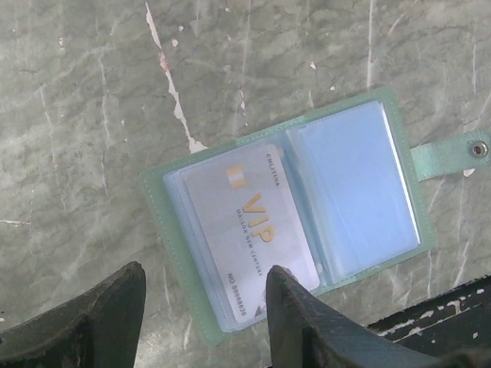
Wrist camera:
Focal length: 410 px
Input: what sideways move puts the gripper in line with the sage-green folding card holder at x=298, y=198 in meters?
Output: 0.048 m to the right, approximately.
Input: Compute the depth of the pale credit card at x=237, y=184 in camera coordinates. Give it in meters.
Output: Approximately 0.217 m.
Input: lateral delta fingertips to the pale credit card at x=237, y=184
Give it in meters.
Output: Around 0.014 m to the right.
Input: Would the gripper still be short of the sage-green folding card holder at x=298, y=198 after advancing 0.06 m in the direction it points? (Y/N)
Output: Y
